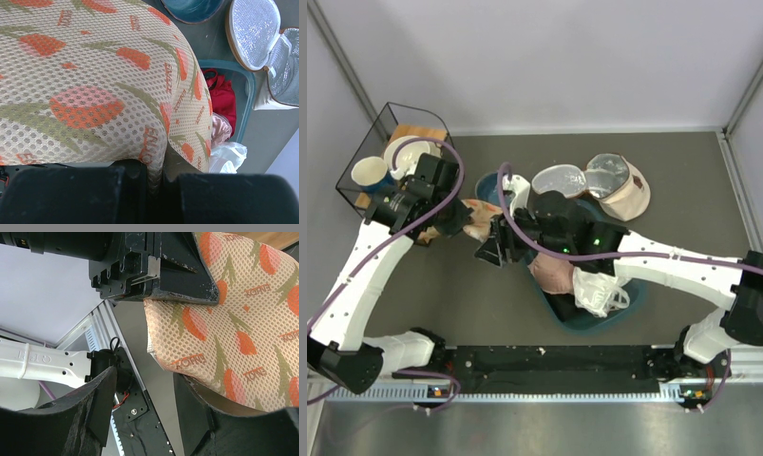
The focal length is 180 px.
Prompt: From the viewpoint of this shot, is the bag @ <93, 89> under 200 millimeters away? True or false?
Response: True.

Prompt: Tell which is farther away: the point at <217, 146> or the point at <69, 147>.
Response: The point at <217, 146>.

Prompt: Would the red cloth @ <223, 95> be farther from the viewpoint than the point at <144, 40>? True or false?
Response: True.

Prompt: Who's closer to the camera, the point at <147, 156> or the point at <131, 36>?
Response: The point at <147, 156>.

Prompt: How far does the bag @ <93, 89> sit from the point at <147, 156>?
Response: 41 millimeters.

Prompt: The point at <256, 166> is how far from the camera?
Response: 692 millimeters.

